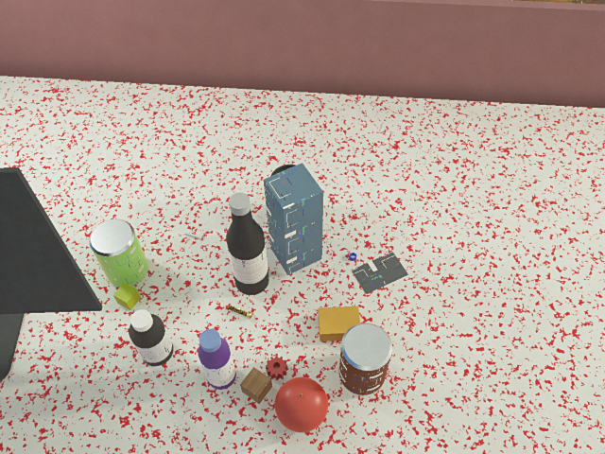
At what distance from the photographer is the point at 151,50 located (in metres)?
1.326

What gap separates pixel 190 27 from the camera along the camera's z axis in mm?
1267

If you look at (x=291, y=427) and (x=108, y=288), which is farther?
(x=108, y=288)

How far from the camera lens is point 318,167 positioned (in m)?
1.227

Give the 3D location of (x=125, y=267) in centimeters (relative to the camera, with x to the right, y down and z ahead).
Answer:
(-29.4, 6.7, 102.5)

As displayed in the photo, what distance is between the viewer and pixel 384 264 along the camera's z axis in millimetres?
1098

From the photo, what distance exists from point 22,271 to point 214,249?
0.350 meters

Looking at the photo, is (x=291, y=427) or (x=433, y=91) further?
(x=433, y=91)

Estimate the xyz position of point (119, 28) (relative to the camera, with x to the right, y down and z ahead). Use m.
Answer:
(-0.380, -0.412, 1.286)

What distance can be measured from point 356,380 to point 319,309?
0.483 feet

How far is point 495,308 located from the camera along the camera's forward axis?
1.046m

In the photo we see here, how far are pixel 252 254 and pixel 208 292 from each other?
0.154 m

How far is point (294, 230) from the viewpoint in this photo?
3.234 ft

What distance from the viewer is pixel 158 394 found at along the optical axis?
3.179 feet

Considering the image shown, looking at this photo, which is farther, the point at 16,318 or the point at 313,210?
the point at 16,318

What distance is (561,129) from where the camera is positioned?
127.7 centimetres

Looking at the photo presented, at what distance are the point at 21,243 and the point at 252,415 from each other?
1.378 feet
